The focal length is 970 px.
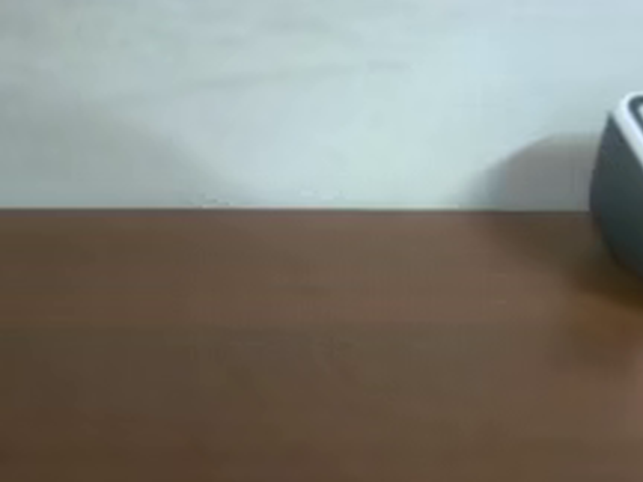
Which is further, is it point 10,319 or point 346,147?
point 346,147

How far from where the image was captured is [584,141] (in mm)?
671

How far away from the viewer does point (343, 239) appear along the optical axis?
60.6 centimetres

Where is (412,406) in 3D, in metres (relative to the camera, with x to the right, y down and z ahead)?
(0.040, 0.075, 0.443)

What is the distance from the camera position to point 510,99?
650 millimetres

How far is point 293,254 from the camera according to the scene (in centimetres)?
57.8

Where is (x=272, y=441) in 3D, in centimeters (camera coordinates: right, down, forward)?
(-2.2, 8.6, 40.8)

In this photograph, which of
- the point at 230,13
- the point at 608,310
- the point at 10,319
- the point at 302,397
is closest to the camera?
the point at 302,397

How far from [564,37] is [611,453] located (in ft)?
0.993

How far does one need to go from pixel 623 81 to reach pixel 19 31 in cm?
38.0

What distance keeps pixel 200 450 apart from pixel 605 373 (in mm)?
208

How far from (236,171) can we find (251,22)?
0.096m

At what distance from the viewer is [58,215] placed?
60.1cm

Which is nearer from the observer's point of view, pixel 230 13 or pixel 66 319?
pixel 66 319

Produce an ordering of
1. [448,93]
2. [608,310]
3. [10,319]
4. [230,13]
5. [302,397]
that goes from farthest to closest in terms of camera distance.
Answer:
[448,93] → [230,13] → [608,310] → [10,319] → [302,397]

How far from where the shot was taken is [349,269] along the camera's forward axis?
0.567 m

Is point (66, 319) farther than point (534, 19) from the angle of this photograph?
No

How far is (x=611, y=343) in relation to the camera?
51.4cm

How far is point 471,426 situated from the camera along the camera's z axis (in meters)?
0.433

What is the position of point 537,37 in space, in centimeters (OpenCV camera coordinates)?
(12.9, -12.4, 63.4)

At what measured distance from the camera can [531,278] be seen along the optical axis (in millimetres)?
576

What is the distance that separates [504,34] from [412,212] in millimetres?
122

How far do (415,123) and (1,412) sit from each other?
13.55 inches
